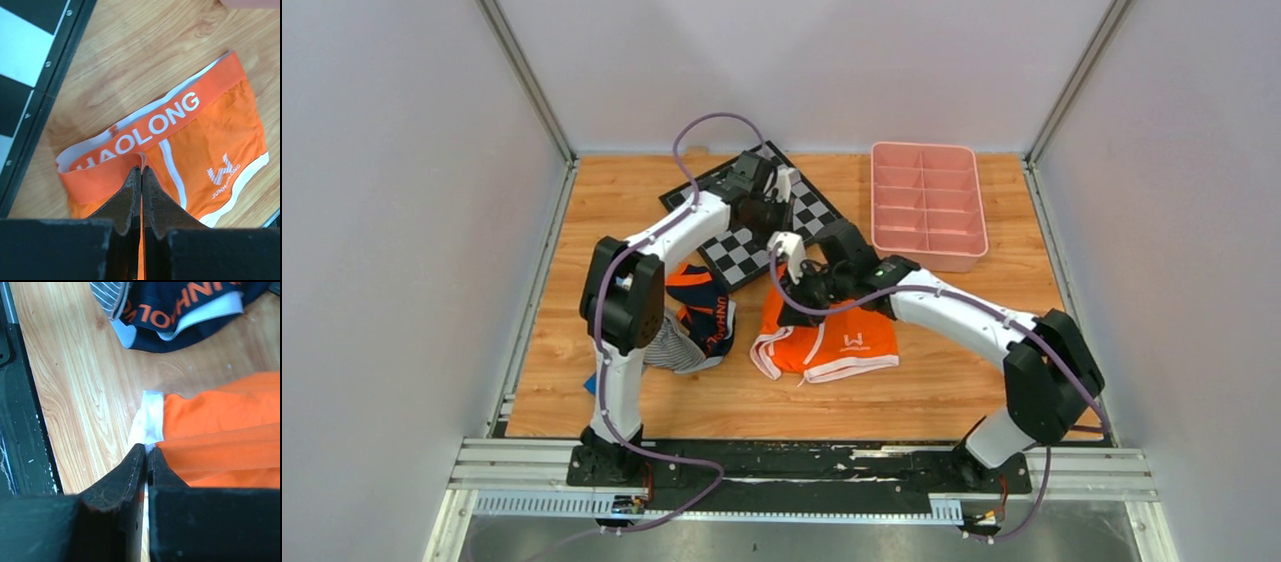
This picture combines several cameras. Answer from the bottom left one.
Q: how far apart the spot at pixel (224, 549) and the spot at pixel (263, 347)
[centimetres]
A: 25.3 centimetres
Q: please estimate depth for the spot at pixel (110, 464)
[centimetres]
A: 29.9 centimetres
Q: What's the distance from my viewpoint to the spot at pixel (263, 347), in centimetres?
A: 23.8 centimetres
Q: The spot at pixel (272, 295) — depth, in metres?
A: 0.235 metres
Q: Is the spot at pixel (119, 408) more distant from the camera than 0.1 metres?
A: yes
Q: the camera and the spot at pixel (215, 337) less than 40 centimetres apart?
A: yes
